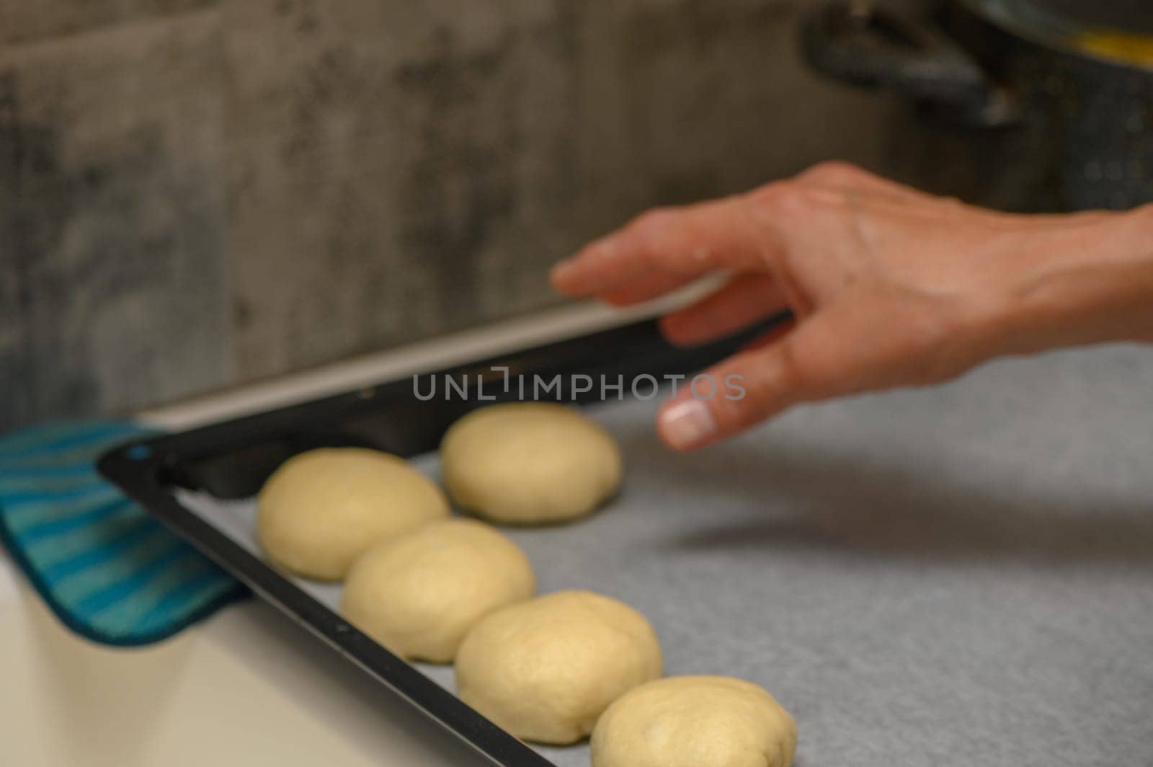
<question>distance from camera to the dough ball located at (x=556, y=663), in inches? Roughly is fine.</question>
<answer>25 in.</answer>
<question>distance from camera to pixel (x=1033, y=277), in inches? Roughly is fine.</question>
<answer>27 in.</answer>
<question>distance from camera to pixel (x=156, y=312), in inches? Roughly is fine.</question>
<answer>33 in.</answer>
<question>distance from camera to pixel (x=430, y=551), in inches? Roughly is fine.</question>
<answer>27 in.</answer>
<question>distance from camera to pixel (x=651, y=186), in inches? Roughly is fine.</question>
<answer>38 in.</answer>
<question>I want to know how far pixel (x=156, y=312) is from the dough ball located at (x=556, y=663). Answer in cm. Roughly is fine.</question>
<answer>27 cm.</answer>
